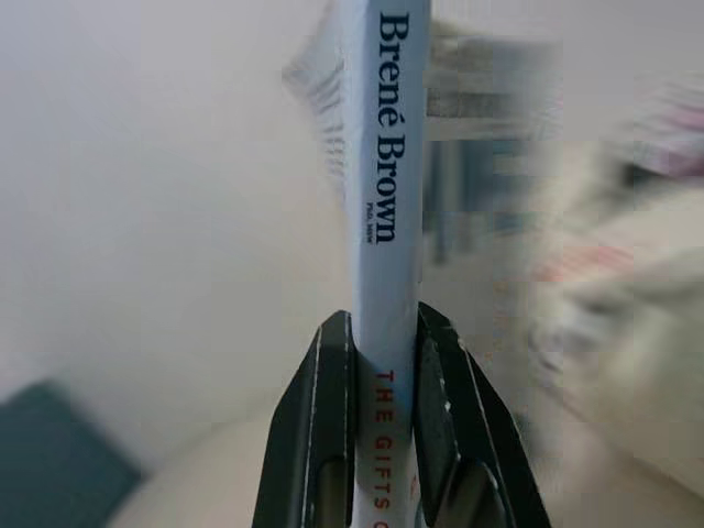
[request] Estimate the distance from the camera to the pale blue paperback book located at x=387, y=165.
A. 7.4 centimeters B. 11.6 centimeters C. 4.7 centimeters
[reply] A. 7.4 centimeters
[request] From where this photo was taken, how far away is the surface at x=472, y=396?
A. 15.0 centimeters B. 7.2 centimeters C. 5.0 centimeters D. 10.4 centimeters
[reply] B. 7.2 centimeters
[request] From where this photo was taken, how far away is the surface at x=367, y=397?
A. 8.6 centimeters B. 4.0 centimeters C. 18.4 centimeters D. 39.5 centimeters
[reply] A. 8.6 centimeters
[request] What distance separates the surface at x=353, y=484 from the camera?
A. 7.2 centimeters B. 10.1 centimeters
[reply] A. 7.2 centimeters
